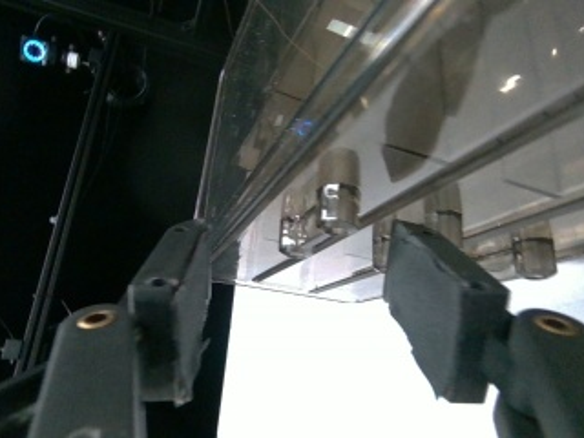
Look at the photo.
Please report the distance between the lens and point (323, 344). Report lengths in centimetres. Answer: It's roughly 27.9 cm from the lens.
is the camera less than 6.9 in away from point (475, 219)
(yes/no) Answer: yes
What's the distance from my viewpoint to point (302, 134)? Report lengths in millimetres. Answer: Roughly 72 mm from the viewpoint.
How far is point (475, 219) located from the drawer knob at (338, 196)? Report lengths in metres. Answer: Just about 0.036 m.
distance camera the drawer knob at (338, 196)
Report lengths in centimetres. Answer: 8.2 cm, roughly.
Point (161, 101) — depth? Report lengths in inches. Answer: 47.3 in.
